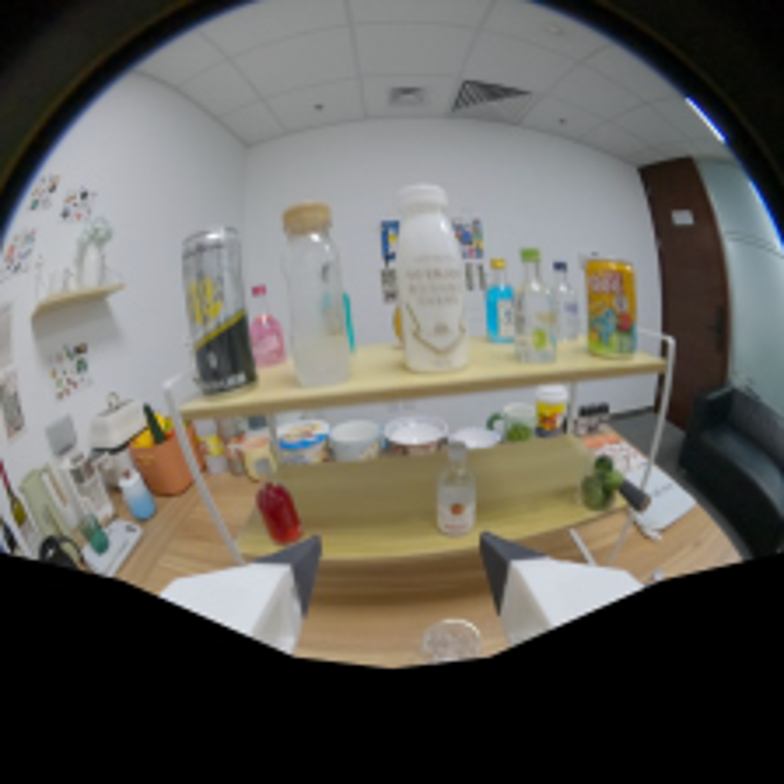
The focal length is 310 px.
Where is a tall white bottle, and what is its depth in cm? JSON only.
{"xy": [428, 278], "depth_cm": 20.8}
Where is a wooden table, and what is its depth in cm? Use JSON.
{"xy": [376, 617], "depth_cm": 33.5}
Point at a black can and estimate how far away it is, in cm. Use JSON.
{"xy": [218, 313], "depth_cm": 20.9}
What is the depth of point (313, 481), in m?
0.408
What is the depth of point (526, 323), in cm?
22.7
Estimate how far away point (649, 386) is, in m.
2.173
